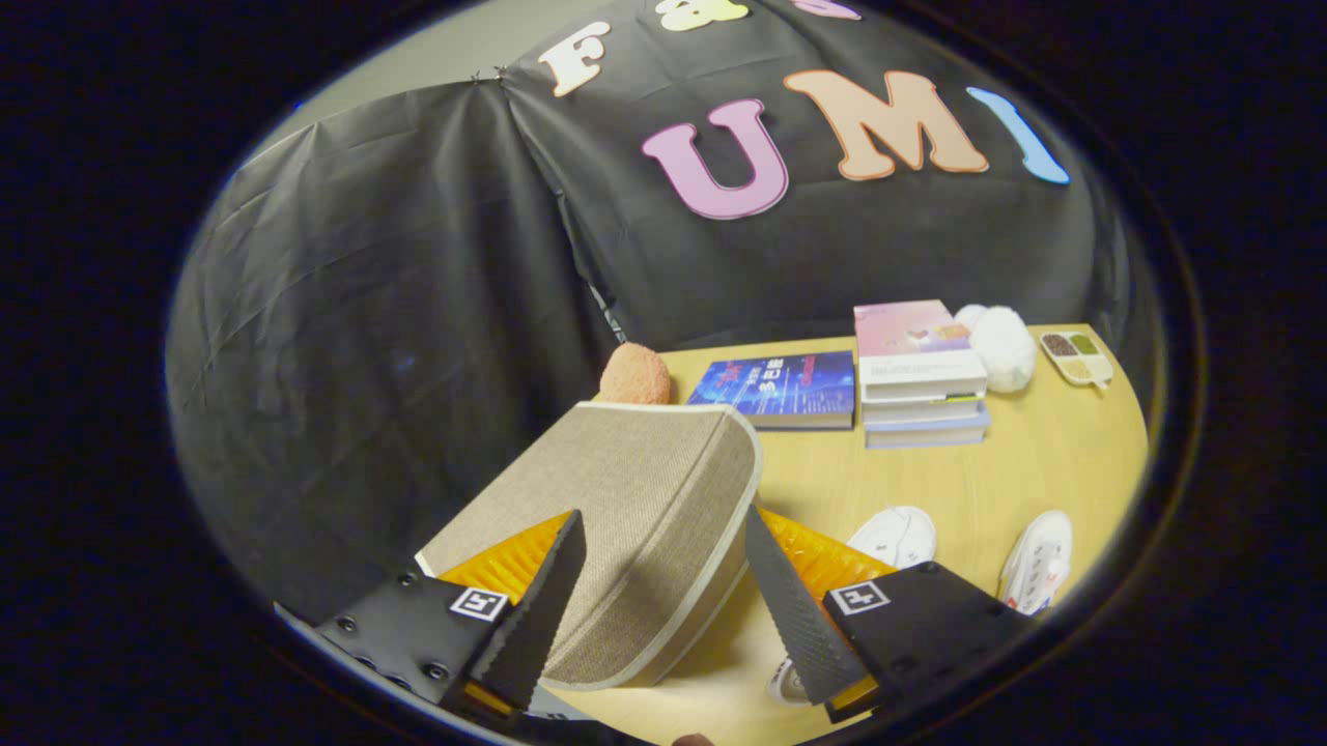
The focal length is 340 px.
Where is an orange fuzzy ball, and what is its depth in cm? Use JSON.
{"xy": [633, 384], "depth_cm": 57.9}
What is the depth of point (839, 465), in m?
0.364
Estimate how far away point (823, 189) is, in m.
0.511
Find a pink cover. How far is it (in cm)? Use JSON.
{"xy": [905, 327], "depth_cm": 40.6}
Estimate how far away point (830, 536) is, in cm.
28.8
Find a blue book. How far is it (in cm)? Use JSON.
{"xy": [794, 390], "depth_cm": 47.3}
